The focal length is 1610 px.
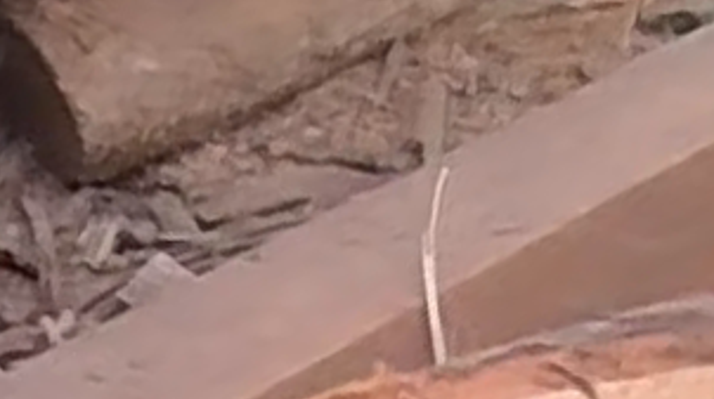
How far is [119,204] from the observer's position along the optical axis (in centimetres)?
153.1

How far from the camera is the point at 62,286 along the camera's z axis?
56.44 inches

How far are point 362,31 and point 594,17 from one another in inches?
11.97

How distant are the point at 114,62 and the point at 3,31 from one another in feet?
0.390

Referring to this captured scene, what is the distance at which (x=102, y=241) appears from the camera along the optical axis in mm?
1492

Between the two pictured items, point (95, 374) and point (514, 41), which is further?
point (514, 41)

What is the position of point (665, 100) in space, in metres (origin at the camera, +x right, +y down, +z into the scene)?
(0.268, -0.086, 1.400)

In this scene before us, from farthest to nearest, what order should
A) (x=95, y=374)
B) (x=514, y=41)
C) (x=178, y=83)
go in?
(x=514, y=41)
(x=178, y=83)
(x=95, y=374)

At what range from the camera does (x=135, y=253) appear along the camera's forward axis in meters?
1.484

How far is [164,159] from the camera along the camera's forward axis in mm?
1567

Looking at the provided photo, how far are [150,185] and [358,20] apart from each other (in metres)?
0.305

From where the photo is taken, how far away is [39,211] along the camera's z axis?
4.883 ft

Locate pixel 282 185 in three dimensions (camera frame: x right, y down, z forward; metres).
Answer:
(-0.073, -0.014, 1.580)

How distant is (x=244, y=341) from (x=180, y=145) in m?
0.446

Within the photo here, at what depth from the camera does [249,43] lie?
159.0 cm

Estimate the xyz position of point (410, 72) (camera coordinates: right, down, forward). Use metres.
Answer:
(0.057, -0.136, 1.711)

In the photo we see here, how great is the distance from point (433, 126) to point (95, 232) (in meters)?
0.373

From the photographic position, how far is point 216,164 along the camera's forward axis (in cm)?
158.5

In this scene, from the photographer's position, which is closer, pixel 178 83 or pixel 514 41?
pixel 178 83

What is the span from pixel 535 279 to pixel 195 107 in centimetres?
47.8

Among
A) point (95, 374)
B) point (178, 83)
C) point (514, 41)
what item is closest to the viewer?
point (95, 374)

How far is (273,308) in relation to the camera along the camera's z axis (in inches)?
47.42
